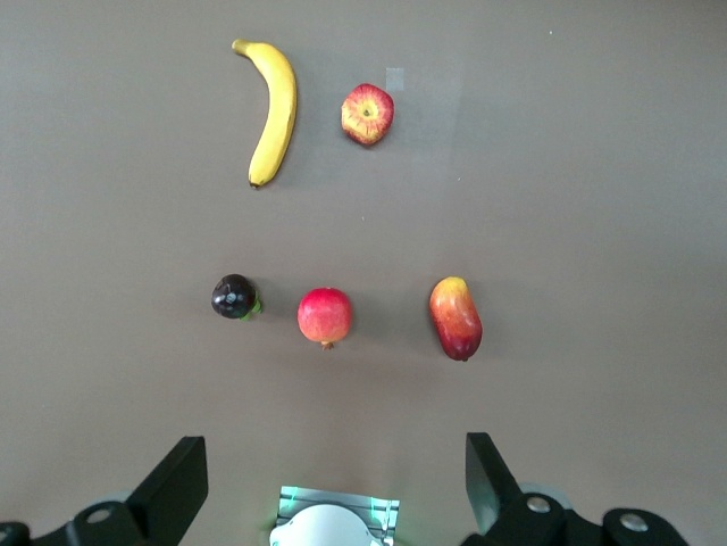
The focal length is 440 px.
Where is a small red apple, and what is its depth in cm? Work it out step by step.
Location: (367, 110)
Edges: (354, 139), (380, 88)
Size in pixels = √((380 − 354)² + (139 − 88)²) = 57 px
True size ≈ 7.1 cm
Depth = focal length × true size ÷ size in pixels = 440 × 7.1 ÷ 57 = 54.8 cm
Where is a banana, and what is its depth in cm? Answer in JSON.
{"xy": [266, 56], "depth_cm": 56.6}
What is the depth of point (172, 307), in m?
0.669
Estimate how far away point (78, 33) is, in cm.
58.3
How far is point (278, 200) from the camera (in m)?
0.630
